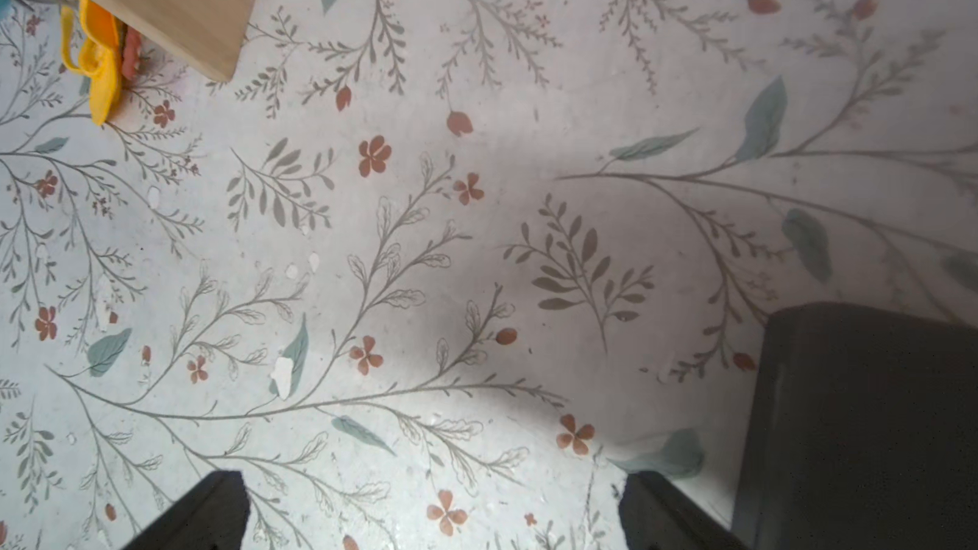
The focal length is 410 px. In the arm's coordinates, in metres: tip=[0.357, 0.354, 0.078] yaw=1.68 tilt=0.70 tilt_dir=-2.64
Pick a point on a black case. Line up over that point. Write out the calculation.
Black case: pixel (879, 463)
Spot straight below the gripper: (484, 439)
Offset right in the image ≈ 0.104 m
Offset up in the image ≈ 0.006 m (measured parallel to the ground, though from here the point appears below the landing spot)
Image right, in the arm's axes = (cos(yaw), sin(yaw)) = (cos(1.68), sin(1.68)) = (-0.109, 0.994)
Image up, in the arm's axes = (-sin(yaw), cos(yaw)) = (-0.994, -0.109)
Move = offset right · image right + offset up · image up = 0.104 · (-0.109, 0.994) + 0.006 · (-0.994, -0.109) = (-0.017, 0.103) m
Target = tip + move = (0.357, 0.354) + (-0.017, 0.103) = (0.340, 0.457) m
Length of the move = √((-0.017)² + 0.103²) = 0.104 m
Lined up before the move (within 0.02 m)? 0.104 ≥ 0.02, so no
